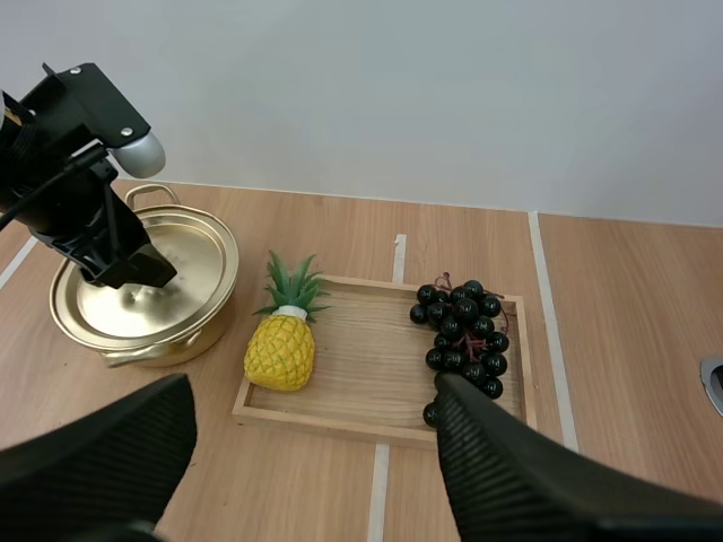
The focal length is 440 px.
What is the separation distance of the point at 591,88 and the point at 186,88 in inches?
16.56

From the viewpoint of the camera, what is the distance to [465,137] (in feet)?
1.591

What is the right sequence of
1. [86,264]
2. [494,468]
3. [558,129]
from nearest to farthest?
[494,468]
[86,264]
[558,129]

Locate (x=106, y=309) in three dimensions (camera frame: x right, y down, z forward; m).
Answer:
(-0.230, 0.031, 0.388)

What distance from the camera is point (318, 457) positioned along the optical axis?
37.8 centimetres

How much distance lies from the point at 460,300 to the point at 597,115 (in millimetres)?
247

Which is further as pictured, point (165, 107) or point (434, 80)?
point (165, 107)

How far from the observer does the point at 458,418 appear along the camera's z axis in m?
0.099

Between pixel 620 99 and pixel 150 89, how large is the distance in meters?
0.496

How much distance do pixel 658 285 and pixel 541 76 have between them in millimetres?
268

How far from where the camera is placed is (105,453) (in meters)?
0.078

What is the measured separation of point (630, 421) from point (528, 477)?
410mm

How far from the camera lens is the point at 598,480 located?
63 millimetres

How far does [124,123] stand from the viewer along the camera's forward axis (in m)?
0.293

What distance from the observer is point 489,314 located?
412mm

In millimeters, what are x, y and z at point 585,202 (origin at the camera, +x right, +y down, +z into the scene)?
(273, -90, 537)

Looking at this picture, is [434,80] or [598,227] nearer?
[434,80]

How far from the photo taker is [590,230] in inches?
21.22

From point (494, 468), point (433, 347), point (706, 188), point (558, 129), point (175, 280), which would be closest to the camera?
point (494, 468)

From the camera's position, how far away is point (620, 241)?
1.734ft

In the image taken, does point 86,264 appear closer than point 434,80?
Yes

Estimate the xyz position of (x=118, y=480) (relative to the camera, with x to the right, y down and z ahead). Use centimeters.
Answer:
(-4.7, 3.9, 8.2)

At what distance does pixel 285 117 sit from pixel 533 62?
0.264 meters
